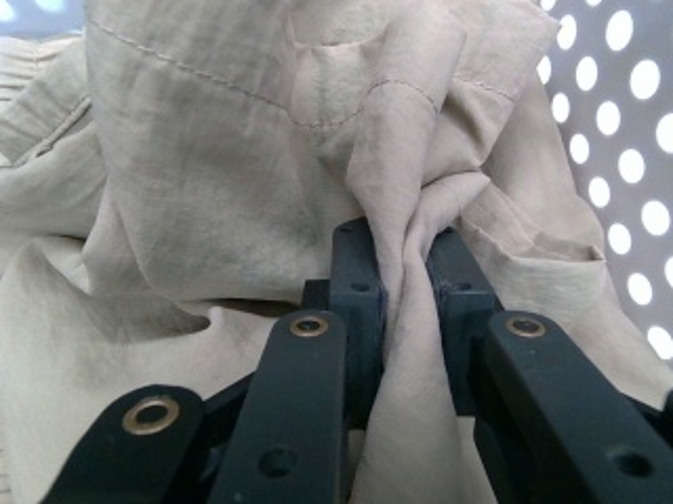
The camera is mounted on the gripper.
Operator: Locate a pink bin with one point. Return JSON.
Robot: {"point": null}
Operator: Point to the cloth, then give the depth in mm. Return JSON.
Robot: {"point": [234, 190], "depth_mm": 98}
Operator: At what distance from the camera does the surface at (125, 213) appear (mm)? Return JSON.
Robot: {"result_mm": 97}
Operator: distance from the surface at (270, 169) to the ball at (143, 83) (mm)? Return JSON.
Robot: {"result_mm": null}
